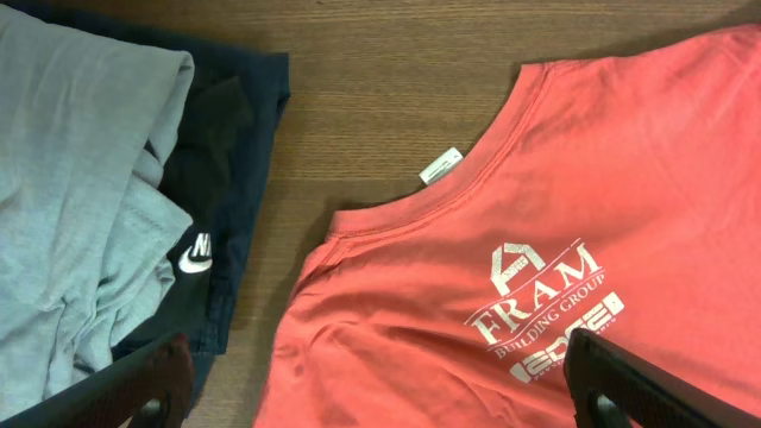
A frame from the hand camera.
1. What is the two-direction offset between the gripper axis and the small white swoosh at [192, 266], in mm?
left: 115 mm, down: 60 mm
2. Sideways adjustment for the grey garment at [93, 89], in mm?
left: 147 mm
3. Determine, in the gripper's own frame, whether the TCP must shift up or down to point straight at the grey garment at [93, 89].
up
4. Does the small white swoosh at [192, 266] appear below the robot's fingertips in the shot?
no
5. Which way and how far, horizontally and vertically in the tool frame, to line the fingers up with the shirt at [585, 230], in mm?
right: 150 mm, down: 61 mm
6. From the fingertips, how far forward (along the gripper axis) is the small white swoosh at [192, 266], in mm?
approx. 126 mm
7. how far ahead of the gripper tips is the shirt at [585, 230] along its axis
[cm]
approx. 17.6 cm
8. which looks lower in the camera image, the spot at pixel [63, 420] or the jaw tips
the spot at pixel [63, 420]
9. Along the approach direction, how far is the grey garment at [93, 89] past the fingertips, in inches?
approx. 5.2 in
